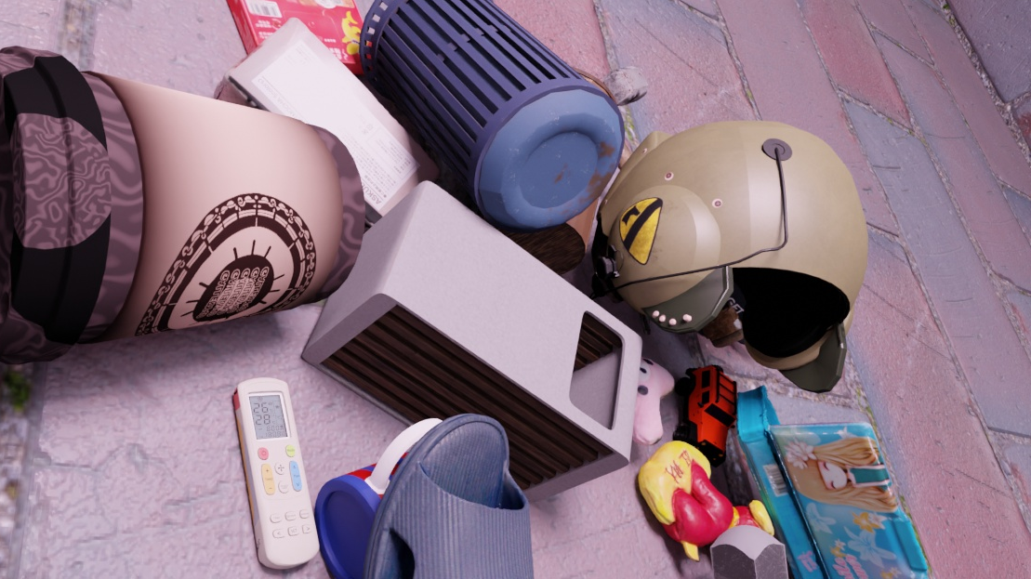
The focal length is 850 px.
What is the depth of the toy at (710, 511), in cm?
76.7
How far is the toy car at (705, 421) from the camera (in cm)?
84.7
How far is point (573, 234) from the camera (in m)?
0.75
